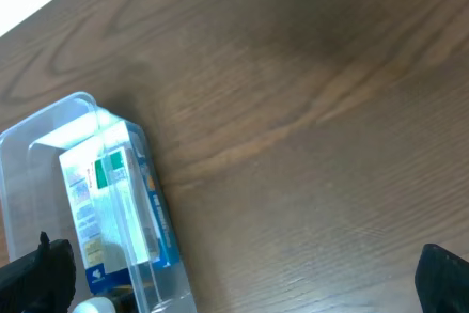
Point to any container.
(x=24, y=167)
